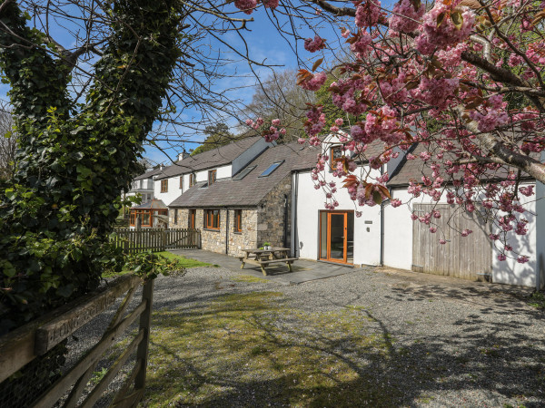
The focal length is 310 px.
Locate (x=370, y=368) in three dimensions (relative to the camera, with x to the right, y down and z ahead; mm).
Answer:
(1385, 2338, 4363)

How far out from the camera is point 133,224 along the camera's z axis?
32.3 m

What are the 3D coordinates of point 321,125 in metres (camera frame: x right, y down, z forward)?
(0.67, -1.08, 4.24)

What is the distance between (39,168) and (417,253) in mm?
11640

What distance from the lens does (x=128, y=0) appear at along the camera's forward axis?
318 centimetres

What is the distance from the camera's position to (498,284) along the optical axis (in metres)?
9.52

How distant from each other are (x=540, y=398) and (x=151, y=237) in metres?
17.7

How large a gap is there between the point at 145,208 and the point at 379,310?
27.5 metres

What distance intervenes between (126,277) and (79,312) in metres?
0.90

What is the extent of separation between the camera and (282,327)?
5.96 m

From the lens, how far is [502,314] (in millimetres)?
6930

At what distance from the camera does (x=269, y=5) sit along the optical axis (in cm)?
301

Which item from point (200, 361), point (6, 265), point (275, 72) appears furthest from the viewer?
point (200, 361)

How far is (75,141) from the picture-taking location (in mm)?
2480

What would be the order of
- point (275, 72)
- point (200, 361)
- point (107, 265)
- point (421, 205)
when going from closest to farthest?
point (107, 265), point (275, 72), point (200, 361), point (421, 205)

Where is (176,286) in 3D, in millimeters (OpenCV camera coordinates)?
(-2994, 2568, 9609)

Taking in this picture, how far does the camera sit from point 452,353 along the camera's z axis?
495 centimetres

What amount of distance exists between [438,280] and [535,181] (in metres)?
4.04

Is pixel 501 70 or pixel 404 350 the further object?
pixel 404 350

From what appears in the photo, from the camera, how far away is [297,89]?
22.8 meters

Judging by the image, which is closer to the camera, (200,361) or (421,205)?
(200,361)

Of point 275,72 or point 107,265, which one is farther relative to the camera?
point 275,72

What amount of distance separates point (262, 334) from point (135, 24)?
5.07m
